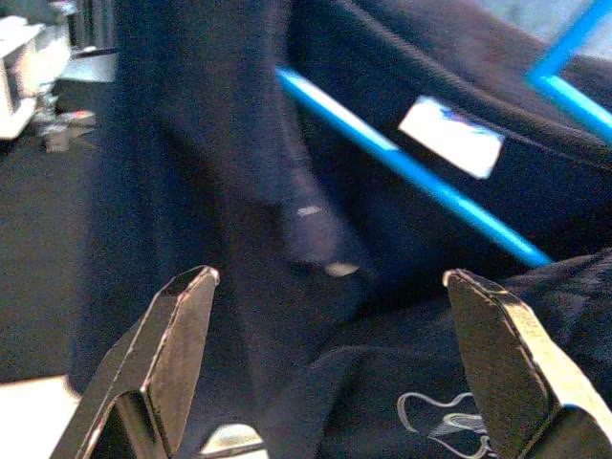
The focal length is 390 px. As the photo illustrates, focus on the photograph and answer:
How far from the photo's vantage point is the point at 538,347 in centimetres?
7.4

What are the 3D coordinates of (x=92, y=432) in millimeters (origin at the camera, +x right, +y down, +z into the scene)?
(-35, 32, 62)

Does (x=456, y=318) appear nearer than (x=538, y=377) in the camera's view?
No

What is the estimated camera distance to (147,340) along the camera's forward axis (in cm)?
7.6

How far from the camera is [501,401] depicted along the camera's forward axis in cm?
8.3

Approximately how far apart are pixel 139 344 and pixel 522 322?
0.254 feet

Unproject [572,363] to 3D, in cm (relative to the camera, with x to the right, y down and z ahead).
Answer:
(4.8, 2.4, 7.1)

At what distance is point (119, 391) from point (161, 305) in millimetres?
23

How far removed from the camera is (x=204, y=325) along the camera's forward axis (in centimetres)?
10.2

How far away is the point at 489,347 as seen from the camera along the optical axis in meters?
0.088

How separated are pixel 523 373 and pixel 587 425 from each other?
0.040 ft

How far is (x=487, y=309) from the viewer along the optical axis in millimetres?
90

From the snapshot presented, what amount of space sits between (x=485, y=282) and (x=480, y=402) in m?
0.029

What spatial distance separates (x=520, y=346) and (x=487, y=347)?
0.050 feet

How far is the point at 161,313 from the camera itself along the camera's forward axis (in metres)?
0.084

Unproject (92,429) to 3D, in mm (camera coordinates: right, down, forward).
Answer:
(-35, 32, 62)

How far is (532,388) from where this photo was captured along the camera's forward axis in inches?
2.83

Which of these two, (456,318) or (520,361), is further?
(456,318)

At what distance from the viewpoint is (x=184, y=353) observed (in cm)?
8.6

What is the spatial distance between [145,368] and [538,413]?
0.235 ft
